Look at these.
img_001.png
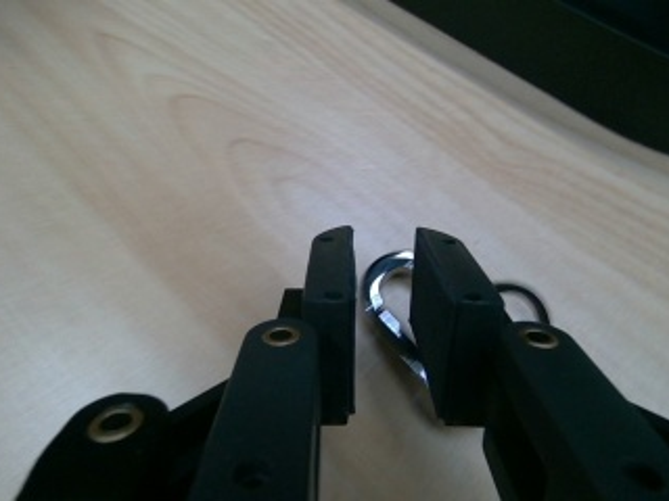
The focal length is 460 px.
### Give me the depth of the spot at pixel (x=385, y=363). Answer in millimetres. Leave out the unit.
115

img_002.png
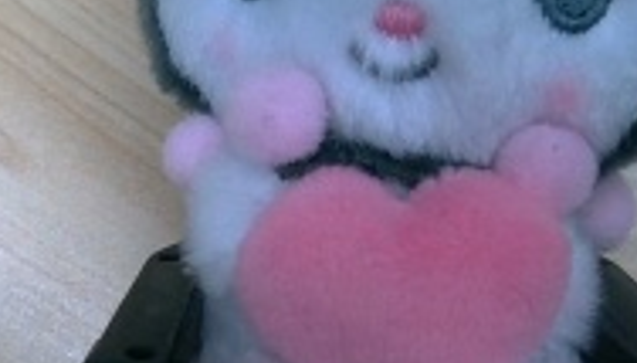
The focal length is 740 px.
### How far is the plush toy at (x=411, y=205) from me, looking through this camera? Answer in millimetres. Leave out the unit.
76

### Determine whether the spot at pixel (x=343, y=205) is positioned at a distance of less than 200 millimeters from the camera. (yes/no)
yes

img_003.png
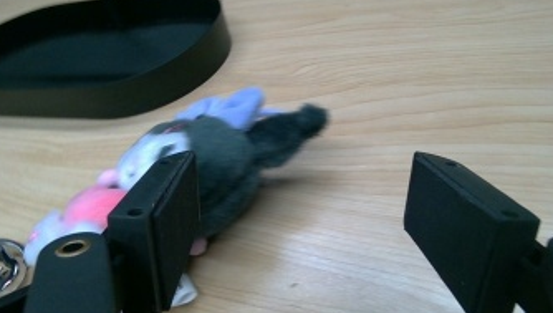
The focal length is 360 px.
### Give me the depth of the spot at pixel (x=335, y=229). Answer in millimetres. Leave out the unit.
163

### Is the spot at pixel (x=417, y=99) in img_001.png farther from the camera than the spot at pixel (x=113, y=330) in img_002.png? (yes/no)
yes

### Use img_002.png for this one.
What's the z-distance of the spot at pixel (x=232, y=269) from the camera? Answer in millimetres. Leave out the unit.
82

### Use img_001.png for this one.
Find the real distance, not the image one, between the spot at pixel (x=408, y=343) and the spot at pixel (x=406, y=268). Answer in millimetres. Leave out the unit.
23

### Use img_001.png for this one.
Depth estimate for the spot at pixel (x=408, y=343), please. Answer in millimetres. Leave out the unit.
115

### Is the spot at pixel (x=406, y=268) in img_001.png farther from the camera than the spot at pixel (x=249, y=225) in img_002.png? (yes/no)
yes

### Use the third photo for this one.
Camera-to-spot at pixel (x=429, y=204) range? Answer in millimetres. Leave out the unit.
90

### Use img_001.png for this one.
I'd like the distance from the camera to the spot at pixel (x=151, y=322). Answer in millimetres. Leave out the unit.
121

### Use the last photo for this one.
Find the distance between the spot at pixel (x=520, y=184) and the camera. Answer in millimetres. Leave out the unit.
160

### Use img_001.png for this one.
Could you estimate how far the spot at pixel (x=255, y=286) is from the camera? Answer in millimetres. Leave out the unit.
125

